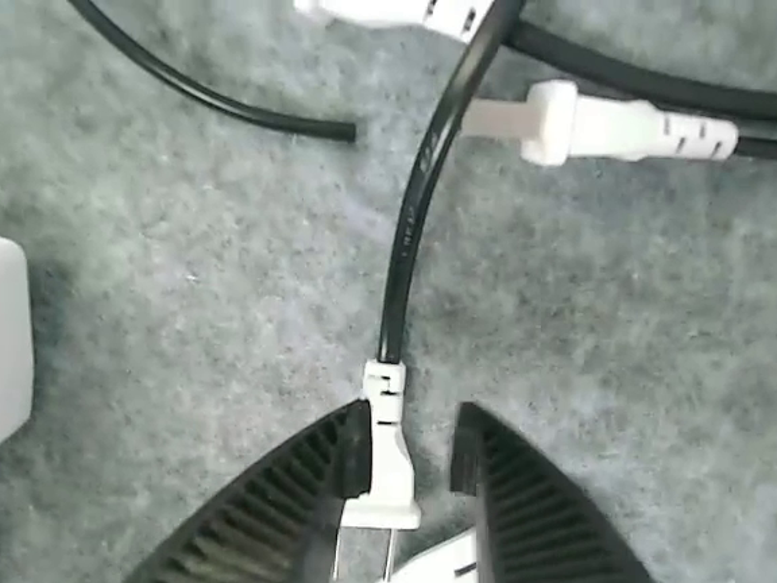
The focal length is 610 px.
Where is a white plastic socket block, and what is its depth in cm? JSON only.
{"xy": [8, 367], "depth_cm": 15.6}
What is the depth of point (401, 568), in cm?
16.6
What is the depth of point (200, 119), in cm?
15.6
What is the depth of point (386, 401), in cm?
15.5
